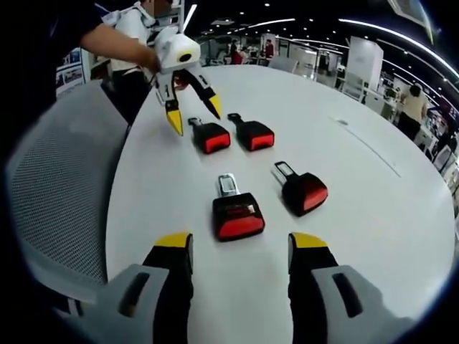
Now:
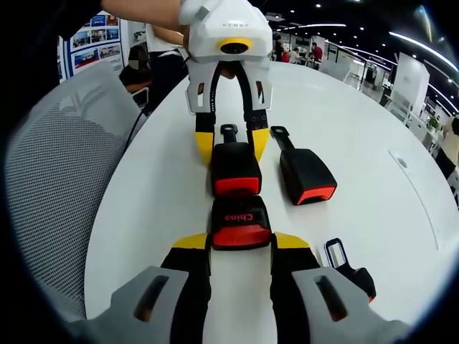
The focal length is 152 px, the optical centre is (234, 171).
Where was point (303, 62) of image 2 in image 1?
[254, 61]
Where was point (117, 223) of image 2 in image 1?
[131, 191]
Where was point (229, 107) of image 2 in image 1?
[194, 108]
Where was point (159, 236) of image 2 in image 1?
[167, 186]
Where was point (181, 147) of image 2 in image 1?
[166, 137]
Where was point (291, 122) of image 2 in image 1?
[242, 109]
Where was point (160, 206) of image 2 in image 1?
[163, 171]
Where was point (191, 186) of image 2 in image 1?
[181, 156]
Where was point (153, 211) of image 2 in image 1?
[158, 174]
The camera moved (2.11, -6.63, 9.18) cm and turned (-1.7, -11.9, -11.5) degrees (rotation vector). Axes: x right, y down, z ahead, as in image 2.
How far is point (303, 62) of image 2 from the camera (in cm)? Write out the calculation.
Match in image 1: (254, 61)
Lens distortion: too large to triangulate
Depth by eye ≈ 326.7 cm
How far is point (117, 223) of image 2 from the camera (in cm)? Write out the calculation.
Match in image 1: (131, 191)
Lens distortion: too large to triangulate
Depth by eye ≈ 13.5 cm
